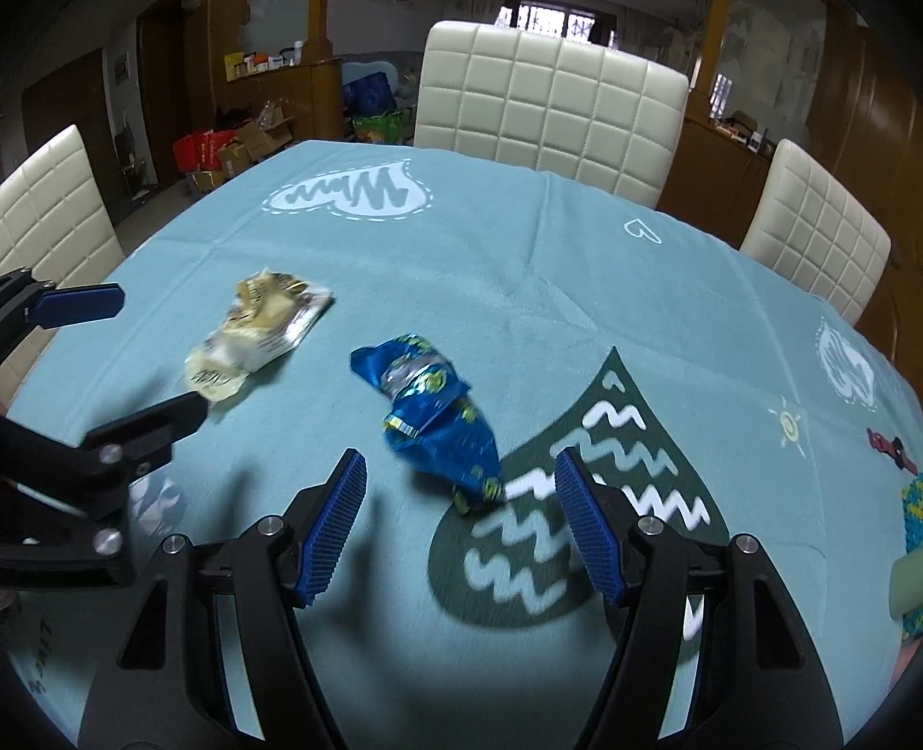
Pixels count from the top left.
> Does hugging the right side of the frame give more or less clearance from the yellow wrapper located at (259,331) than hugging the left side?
more
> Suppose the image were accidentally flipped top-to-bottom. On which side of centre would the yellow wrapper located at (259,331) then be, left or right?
left
